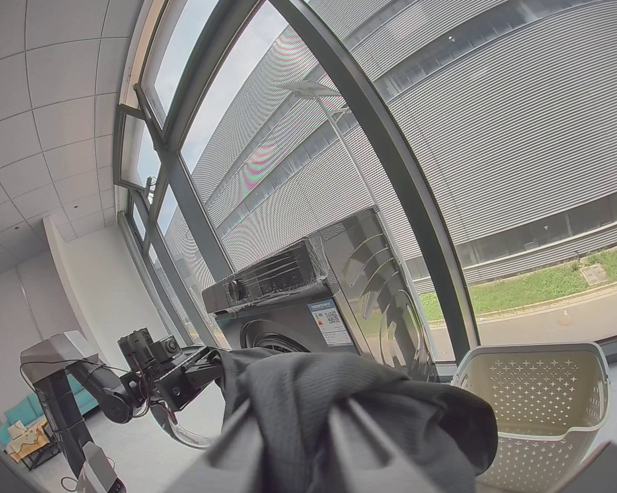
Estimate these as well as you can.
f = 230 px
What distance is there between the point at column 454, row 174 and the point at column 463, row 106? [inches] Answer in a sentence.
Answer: As the crow flies, the point at column 454, row 174 to the point at column 463, row 106 is 8.5 inches.
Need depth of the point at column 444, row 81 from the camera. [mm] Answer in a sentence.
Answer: Relative to the camera, the point at column 444, row 81 sits at a depth of 560 millimetres.
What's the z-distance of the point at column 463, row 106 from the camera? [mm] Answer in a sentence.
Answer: Relative to the camera, the point at column 463, row 106 sits at a depth of 554 millimetres.
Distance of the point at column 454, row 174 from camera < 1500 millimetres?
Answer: yes
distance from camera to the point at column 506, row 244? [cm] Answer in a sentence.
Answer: The z-distance from the camera to the point at column 506, row 244 is 58.7 centimetres.
